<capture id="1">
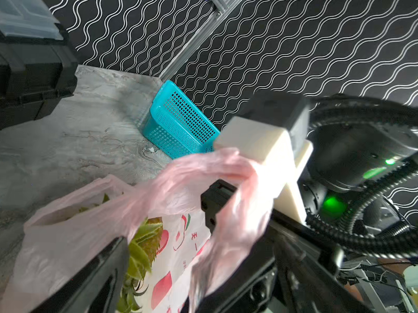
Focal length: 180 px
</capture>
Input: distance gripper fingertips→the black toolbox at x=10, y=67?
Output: 31cm
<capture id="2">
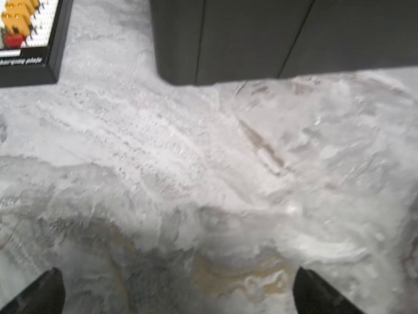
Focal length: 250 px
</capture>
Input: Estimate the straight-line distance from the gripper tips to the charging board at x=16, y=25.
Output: 22cm
